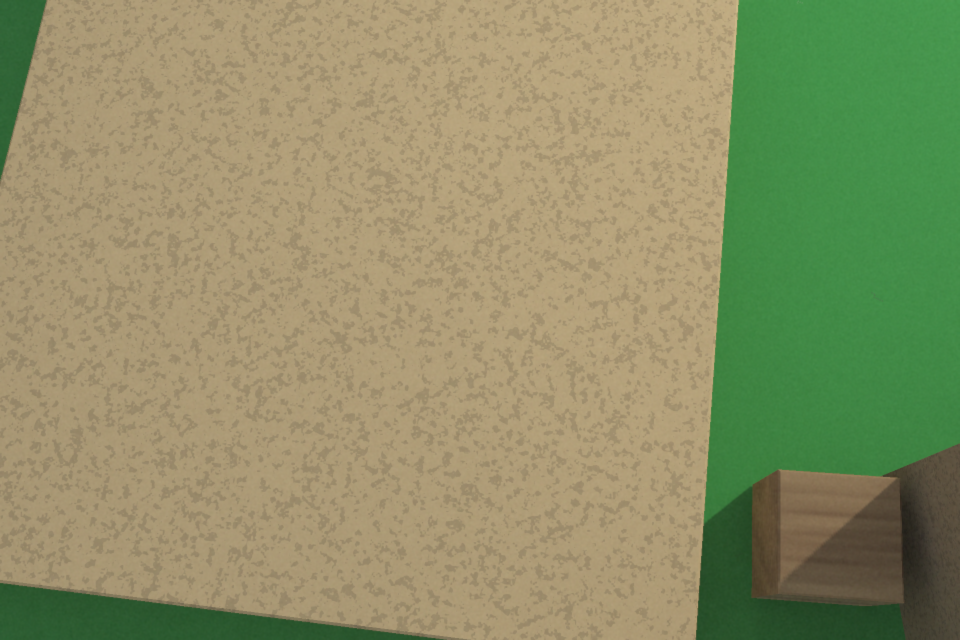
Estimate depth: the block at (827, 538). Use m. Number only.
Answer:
0.319
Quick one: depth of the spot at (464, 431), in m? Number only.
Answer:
0.321
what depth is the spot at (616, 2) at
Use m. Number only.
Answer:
0.359
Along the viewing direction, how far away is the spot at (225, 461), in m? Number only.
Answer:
0.320
